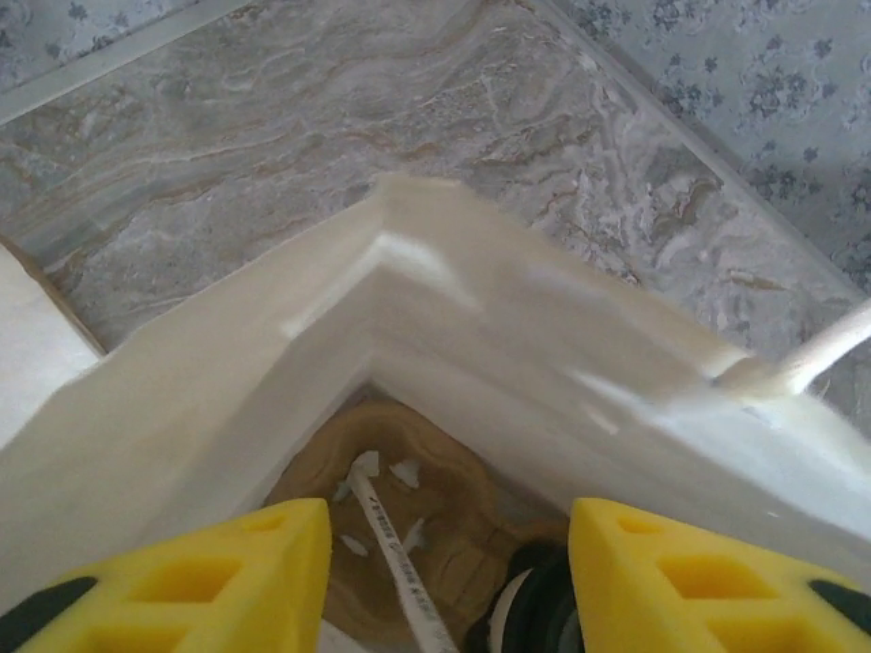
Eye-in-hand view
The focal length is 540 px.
Operator: If the jaws kept going straight ahead, would they pass within 0.026 m of the brown carrier at pixel [408, 490]?
Robot: No
Operator: Tool tip moves 0.14 m along its heading. Still short of the brown carrier at pixel [408, 490] afterwards?
Robot: No
